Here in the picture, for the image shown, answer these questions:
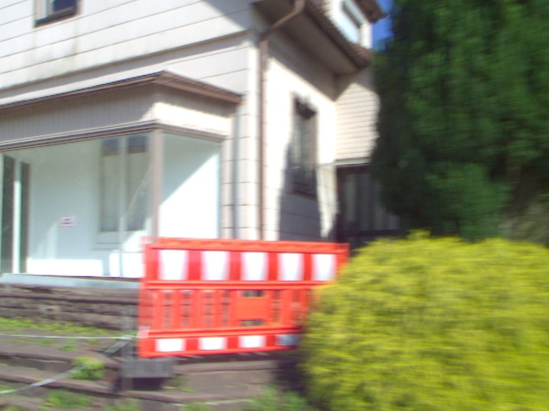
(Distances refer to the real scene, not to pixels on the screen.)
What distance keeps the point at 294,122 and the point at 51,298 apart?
14.2 ft

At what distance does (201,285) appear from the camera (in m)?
5.32

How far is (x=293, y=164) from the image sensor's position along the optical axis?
906cm

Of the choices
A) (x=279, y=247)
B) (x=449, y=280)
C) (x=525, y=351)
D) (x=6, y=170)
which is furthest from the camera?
(x=6, y=170)

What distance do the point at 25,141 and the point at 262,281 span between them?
455 centimetres

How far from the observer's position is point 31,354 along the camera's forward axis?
17.9 ft

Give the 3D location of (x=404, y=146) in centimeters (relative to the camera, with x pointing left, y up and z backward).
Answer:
(-132, 58, -637)

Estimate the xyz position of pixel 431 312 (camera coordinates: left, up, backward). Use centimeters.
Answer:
(-110, -74, -427)

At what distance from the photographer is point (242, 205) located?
7.56m

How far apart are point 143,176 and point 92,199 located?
3.05 feet

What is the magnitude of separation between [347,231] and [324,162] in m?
1.27

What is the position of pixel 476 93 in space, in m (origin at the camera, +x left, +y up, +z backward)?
(-1.85, 0.99, -5.88)

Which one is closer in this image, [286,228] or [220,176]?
[220,176]

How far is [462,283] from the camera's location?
4.43 metres

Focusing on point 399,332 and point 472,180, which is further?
point 472,180

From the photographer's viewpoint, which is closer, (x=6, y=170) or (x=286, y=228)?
(x=286, y=228)

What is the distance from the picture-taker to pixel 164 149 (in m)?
8.15

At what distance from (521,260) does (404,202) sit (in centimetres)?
218

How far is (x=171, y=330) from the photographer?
22.3ft

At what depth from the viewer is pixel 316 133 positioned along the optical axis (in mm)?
9918

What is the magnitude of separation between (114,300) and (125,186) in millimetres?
2069

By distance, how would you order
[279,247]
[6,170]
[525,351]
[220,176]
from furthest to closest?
[6,170] > [279,247] > [220,176] > [525,351]

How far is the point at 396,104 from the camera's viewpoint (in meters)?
6.65
